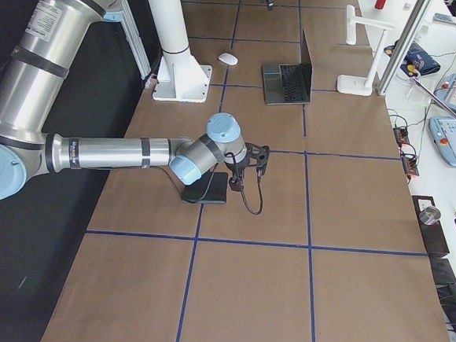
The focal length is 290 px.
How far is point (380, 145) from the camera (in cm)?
126.7
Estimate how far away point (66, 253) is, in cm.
109.9
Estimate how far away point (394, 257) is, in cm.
98.9
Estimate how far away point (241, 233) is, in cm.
103.5
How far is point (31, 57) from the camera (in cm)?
51.7
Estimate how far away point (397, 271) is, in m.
0.962
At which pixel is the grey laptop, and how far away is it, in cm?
(292, 82), 149.5 cm
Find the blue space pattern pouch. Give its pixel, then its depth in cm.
(417, 61), 171.9 cm
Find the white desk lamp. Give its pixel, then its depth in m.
(346, 85), 1.454 m
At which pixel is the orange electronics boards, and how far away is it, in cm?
(410, 162), 129.0 cm
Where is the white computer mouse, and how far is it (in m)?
(229, 59), 1.571 m
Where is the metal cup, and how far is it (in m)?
(431, 215), 1.092 m
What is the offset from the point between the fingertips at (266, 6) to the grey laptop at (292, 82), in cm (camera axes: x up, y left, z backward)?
-33.8, -13.5, -10.6
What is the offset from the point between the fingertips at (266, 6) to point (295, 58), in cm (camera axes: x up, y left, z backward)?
-16.9, -17.0, -23.0
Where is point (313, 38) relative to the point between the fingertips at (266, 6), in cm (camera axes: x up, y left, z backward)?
-1.0, -29.5, -34.0
